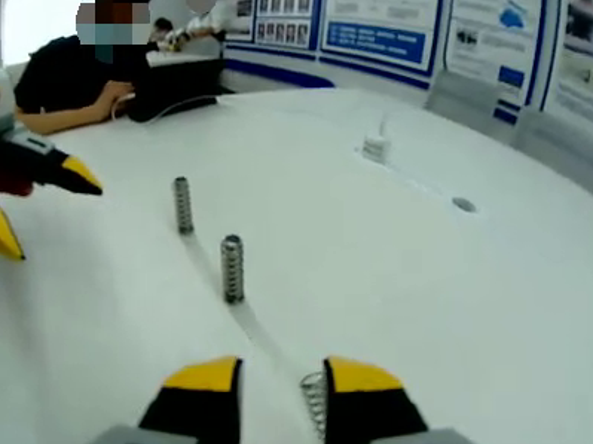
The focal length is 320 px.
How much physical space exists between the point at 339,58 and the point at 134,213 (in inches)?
106.79

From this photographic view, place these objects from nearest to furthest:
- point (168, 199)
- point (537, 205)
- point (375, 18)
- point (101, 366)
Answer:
1. point (101, 366)
2. point (168, 199)
3. point (537, 205)
4. point (375, 18)

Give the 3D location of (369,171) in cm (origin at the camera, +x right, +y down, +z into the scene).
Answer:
(11.0, -7.6, 45.9)

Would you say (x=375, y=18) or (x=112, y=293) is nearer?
(x=112, y=293)

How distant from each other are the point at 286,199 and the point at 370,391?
29.5 cm

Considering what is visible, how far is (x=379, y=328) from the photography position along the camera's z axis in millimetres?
220

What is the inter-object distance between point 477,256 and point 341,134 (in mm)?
378

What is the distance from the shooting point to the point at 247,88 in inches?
148.74

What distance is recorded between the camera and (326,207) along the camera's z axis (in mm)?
359

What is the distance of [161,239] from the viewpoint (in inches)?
10.99

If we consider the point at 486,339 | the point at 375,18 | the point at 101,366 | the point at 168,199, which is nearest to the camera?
the point at 101,366

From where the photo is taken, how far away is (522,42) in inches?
51.59

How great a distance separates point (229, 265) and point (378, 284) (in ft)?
0.43

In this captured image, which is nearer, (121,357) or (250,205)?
(121,357)

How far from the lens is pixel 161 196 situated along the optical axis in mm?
345

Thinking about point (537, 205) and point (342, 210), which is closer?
point (342, 210)

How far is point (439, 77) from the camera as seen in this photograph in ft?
5.59

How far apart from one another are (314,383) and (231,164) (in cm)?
33.1

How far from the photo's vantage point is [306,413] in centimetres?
16.1

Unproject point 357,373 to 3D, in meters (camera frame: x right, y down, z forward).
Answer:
(0.021, 0.051, 0.094)

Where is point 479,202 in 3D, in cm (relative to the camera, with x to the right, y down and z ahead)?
(28.0, -2.8, 41.9)

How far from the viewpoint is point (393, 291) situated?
0.837ft

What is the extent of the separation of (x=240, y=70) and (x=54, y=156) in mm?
4098
